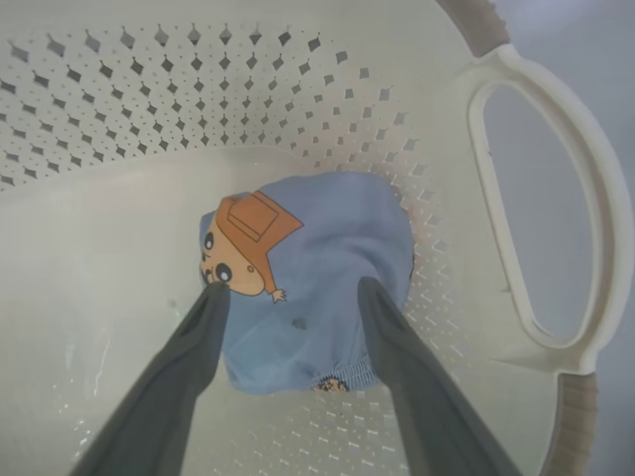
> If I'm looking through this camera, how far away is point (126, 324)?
19.6 centimeters
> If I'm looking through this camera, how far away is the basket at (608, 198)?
8.9 centimeters
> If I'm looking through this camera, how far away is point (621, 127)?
33.6 centimeters
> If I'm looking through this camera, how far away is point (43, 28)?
8.9 centimeters
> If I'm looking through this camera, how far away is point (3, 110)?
11.1 centimeters
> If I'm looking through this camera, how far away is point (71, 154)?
15.2 centimeters
